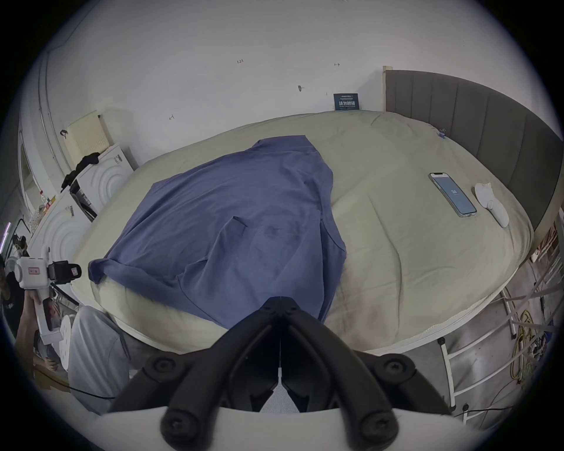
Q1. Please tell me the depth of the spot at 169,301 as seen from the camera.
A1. 206 mm

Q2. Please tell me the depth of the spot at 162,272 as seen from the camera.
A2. 244 mm

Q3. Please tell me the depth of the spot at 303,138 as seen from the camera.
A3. 470 mm

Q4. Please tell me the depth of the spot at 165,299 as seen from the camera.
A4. 208 mm

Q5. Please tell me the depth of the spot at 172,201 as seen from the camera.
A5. 395 mm

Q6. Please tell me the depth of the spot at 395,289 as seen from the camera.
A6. 169 mm

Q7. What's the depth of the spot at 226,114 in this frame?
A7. 968 mm

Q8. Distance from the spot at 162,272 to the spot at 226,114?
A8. 1147 mm

